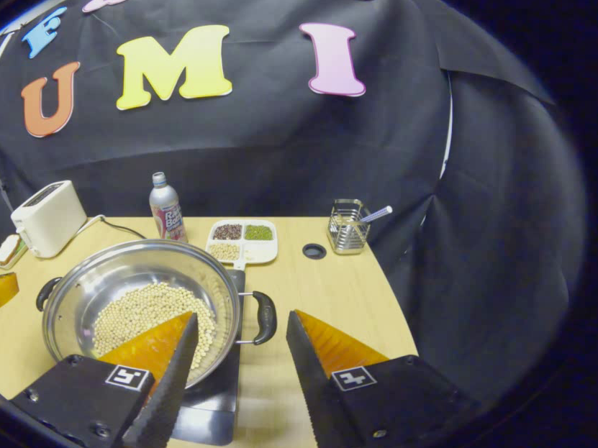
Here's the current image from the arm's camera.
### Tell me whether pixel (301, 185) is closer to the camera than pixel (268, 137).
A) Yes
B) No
B

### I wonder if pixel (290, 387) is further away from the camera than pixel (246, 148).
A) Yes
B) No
B

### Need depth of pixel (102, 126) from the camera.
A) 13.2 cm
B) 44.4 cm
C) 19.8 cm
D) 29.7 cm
B

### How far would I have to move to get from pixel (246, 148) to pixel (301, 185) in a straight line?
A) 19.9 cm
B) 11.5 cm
A

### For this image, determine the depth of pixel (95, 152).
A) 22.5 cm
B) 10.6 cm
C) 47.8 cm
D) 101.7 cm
C

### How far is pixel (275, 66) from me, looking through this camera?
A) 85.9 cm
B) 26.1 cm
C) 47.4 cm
C

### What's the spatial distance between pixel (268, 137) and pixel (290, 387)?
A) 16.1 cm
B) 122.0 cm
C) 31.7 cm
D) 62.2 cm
D

